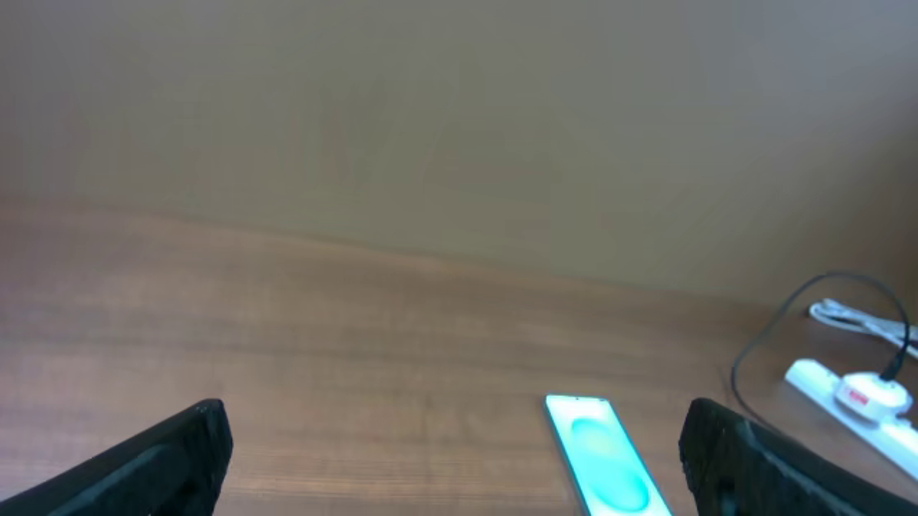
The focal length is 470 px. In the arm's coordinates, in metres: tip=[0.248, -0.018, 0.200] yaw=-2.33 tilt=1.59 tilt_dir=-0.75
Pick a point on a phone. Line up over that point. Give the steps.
Phone: pixel (613, 480)
Where the gripper would land: below the picture
Offset right in the picture ≈ 0.178 m
Offset up in the picture ≈ 0.188 m
Picture right, in the arm's axes = (cos(yaw), sin(yaw)) = (cos(-2.33), sin(-2.33)) = (-0.688, -0.725)
Picture up, in the arm's axes = (-sin(yaw), cos(yaw)) = (0.725, -0.688)
Move = offset right * picture right + offset up * picture up = 0.178 * (-0.688, -0.725) + 0.188 * (0.725, -0.688) = (0.014, -0.258) m
Target = tip + move = (0.248, -0.018) + (0.014, -0.258) = (0.262, -0.276) m
Length of the move = sqrt(0.014^2 + (-0.258)^2) = 0.258 m
Already lined up (within 0.02 m)? 0.258 >= 0.02, so no
